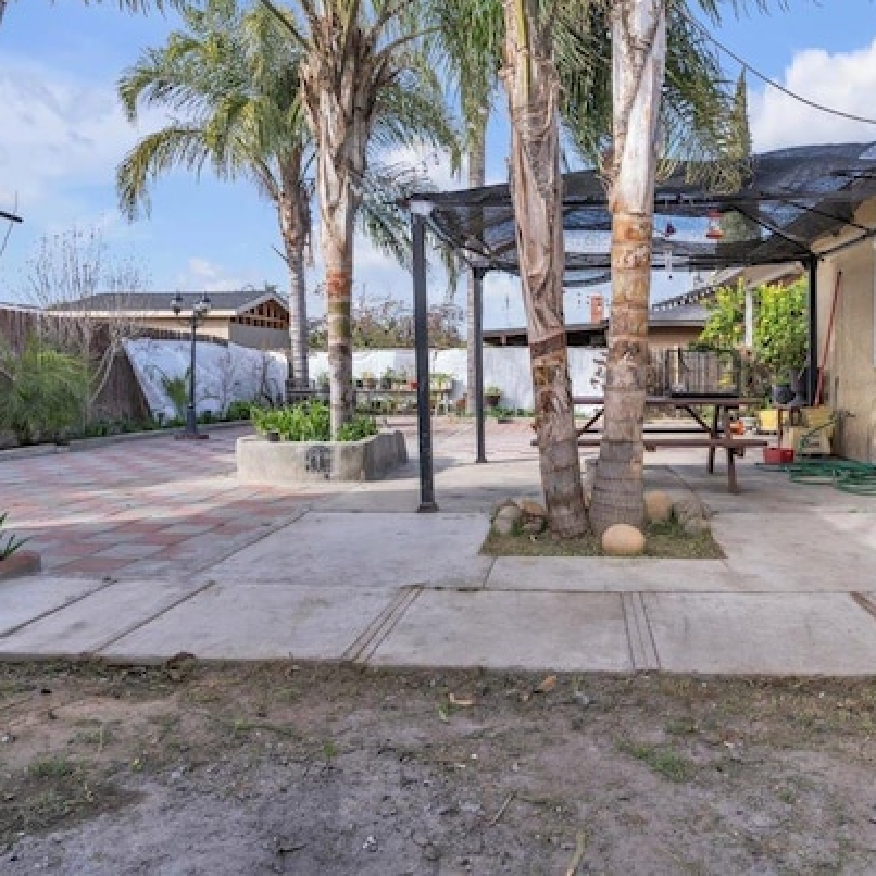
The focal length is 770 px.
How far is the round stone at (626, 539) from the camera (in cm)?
485.2
